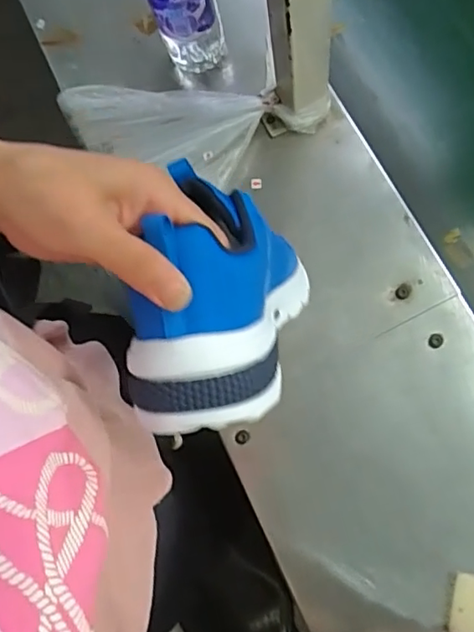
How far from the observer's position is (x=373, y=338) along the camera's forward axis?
53.3cm

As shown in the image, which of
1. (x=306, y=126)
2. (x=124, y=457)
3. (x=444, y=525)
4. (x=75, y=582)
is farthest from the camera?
(x=306, y=126)

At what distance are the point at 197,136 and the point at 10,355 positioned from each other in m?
0.37

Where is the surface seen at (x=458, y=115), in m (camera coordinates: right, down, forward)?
(0.252, -0.229, 0.597)

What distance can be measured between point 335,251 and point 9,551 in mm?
404

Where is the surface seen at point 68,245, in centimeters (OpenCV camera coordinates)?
(-7.7, -3.4, 25.5)

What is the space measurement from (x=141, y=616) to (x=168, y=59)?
1.748ft

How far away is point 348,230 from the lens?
1.807ft

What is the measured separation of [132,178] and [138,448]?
0.20 m

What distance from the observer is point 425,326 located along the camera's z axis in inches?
20.56

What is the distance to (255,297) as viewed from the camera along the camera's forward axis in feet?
1.00

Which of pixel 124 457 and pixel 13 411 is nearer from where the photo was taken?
pixel 13 411

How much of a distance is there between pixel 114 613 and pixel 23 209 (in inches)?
10.36

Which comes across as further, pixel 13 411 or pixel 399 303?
pixel 399 303

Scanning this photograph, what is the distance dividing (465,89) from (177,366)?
515 millimetres

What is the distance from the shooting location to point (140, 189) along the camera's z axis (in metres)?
0.26

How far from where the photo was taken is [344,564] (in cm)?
52.0

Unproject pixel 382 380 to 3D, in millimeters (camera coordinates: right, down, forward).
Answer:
(141, 59, 531)

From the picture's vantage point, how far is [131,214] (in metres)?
0.27

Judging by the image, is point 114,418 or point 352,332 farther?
point 352,332

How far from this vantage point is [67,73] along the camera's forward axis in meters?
0.62

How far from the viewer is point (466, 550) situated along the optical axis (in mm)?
489

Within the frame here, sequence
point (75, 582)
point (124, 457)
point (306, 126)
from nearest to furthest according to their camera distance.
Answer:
1. point (75, 582)
2. point (124, 457)
3. point (306, 126)
